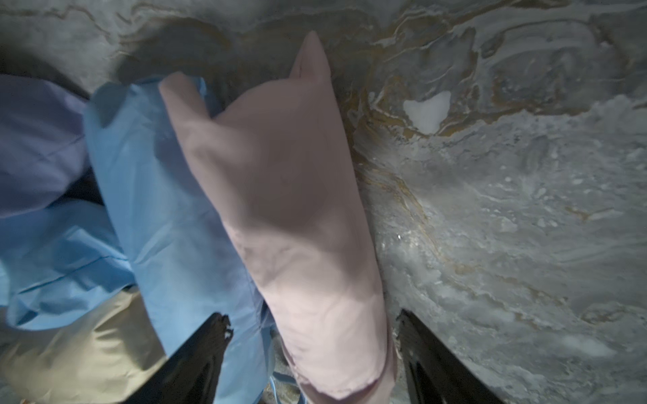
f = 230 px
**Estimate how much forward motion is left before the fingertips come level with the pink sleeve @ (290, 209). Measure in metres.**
0.009m.

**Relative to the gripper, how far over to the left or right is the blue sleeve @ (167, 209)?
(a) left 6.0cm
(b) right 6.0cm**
(a)

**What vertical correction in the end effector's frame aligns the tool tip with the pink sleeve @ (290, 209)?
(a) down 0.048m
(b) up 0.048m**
(b)

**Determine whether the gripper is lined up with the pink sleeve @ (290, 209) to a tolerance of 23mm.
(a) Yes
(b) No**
(b)

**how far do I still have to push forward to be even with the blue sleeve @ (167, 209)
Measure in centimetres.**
1.8cm.

